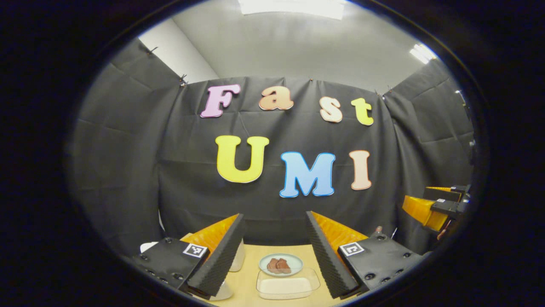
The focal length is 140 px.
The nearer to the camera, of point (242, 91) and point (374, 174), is point (374, 174).
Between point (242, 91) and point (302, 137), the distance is 24.3 inches.
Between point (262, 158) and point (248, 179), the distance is 6.7 inches.
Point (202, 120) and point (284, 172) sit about 28.8 inches from each other.
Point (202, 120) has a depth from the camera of 35.0 inches.
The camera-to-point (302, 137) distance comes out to 34.1 inches.
